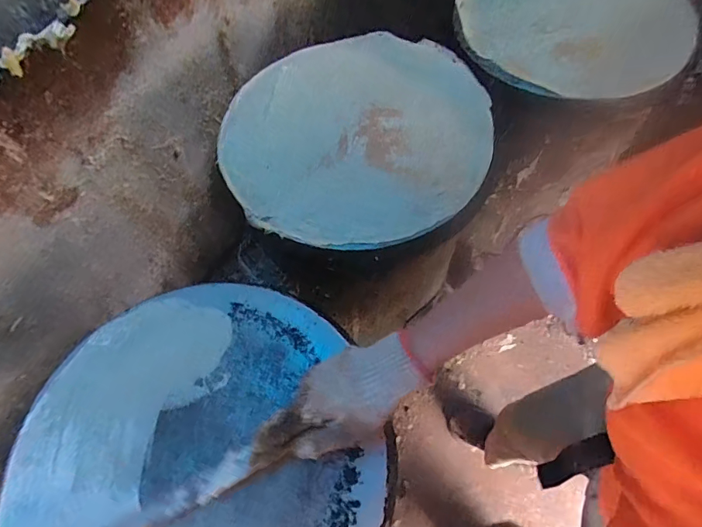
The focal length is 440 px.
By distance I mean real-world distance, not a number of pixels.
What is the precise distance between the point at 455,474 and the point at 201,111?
42.80 inches

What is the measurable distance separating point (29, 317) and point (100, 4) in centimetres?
44.5

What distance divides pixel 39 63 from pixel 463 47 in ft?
1.938

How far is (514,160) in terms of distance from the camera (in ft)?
2.563

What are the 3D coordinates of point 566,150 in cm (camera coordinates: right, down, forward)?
(36.6, -19.2, 74.4)

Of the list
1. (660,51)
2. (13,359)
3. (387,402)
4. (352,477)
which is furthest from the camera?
(660,51)

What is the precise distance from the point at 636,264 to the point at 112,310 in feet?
2.522

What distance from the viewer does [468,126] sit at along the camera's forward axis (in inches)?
23.16

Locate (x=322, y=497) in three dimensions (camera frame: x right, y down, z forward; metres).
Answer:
(-0.027, 0.225, 0.420)

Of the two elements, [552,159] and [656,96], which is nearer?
[656,96]

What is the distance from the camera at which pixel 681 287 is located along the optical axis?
0.196m

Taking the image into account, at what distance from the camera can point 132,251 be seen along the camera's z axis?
2.524 feet

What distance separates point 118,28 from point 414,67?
0.410m

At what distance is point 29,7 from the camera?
80.1 centimetres

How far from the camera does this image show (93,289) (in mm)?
721

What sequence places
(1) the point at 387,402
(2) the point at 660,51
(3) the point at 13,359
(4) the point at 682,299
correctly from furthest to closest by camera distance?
(2) the point at 660,51, (3) the point at 13,359, (1) the point at 387,402, (4) the point at 682,299

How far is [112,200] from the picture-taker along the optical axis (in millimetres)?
712

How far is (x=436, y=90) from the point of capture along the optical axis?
61.4 centimetres

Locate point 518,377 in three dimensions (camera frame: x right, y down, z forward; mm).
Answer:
(480, 327, 1254)

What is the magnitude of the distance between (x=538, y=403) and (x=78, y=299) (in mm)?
802

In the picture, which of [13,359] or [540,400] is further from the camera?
[540,400]

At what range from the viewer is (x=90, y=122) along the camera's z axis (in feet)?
2.056
